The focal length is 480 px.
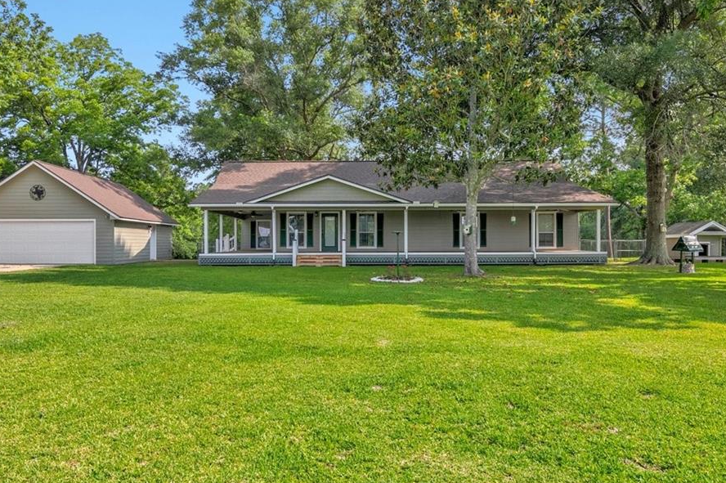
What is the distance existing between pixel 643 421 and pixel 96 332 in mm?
6506

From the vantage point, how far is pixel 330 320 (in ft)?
24.3

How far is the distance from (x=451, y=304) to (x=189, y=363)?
18.1ft

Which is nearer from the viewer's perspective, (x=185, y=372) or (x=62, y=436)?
(x=62, y=436)

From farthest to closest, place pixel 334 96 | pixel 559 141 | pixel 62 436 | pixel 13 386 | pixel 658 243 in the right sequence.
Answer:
1. pixel 334 96
2. pixel 658 243
3. pixel 559 141
4. pixel 13 386
5. pixel 62 436

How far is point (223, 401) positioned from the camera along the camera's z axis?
4126mm

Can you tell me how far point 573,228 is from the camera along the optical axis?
23549mm

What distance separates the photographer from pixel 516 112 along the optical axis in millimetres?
14345

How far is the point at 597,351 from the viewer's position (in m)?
5.72

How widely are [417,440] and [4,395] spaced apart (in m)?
3.75

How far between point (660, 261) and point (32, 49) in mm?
30189

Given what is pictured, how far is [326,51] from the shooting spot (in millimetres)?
30517

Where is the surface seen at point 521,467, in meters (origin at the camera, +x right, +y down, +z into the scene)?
(1.03, 1.47, 3.14)

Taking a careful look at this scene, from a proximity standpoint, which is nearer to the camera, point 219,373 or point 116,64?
point 219,373

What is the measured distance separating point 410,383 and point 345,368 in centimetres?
76

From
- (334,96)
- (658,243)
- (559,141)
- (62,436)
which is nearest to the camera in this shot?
(62,436)

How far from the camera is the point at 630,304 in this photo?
937 centimetres

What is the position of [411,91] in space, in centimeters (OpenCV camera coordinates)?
(144, -447, 1441)

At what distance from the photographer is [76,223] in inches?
828

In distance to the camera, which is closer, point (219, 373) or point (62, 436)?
point (62, 436)

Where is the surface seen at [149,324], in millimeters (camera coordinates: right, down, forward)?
(-3213, 1252, 7032)

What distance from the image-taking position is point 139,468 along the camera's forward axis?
308cm

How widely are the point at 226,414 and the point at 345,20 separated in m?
30.0
